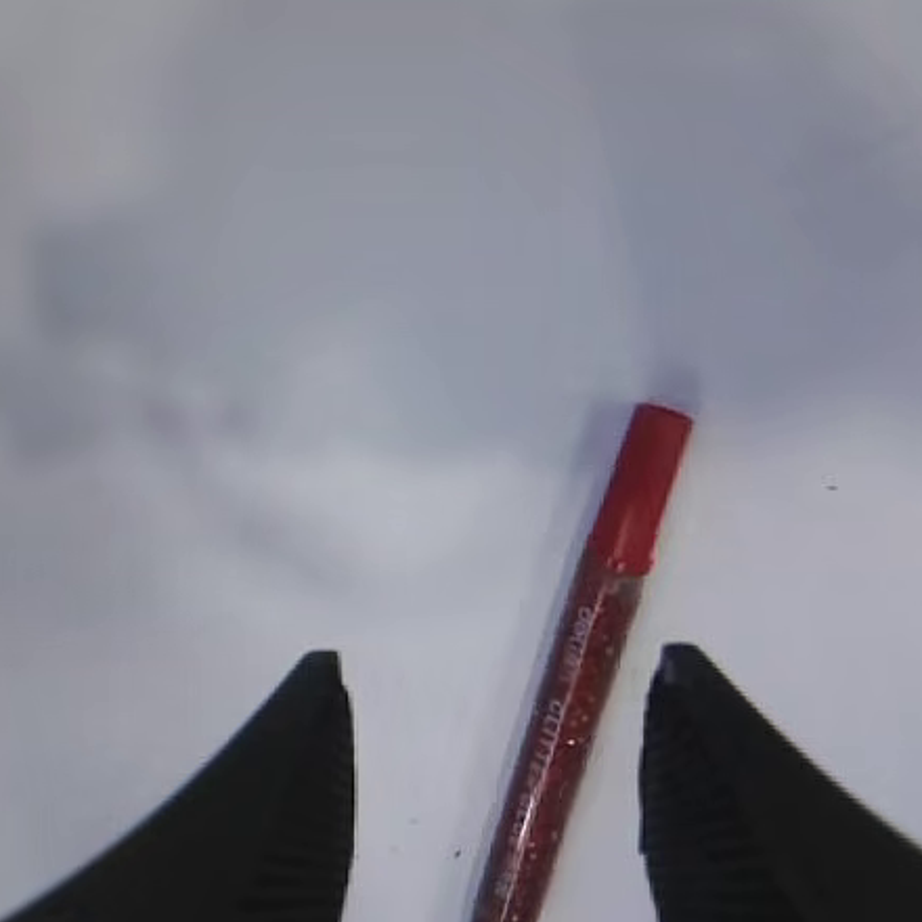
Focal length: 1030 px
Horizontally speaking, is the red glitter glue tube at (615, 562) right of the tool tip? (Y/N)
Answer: Y.
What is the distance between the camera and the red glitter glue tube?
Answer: 19.9 centimeters.
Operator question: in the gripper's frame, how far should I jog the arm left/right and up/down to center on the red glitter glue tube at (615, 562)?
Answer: 2.5 centimeters to the right / 2.7 centimeters down.
